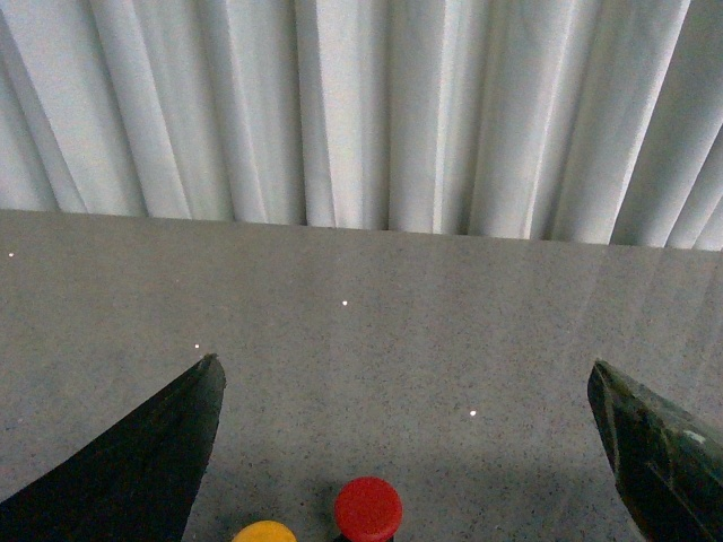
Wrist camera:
Which horizontal and vertical shift centers the end effector on the red button near (367, 507)? No need to be exact. 1 cm to the left, then 16 cm down.
how far ahead of the gripper tips is the red button near (367, 507) along its axis
No need to be exact. Roughly 7 cm.
